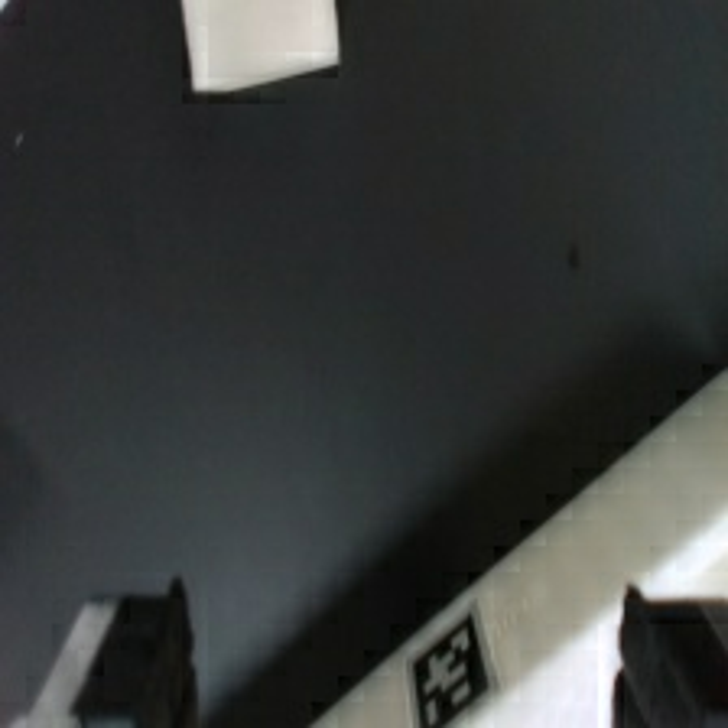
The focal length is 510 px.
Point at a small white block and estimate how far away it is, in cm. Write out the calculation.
Location: (261, 40)
Endpoints: (186, 48), (339, 48)
Size in the image = 339 - 186 = 153 px
Physical size ~ 3.2 cm
Depth = focal length * physical size / size in the image = 510 * 3.2 / 153 = 10.7 cm
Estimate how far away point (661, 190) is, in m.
0.145
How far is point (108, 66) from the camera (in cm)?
13.4
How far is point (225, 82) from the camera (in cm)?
11.0
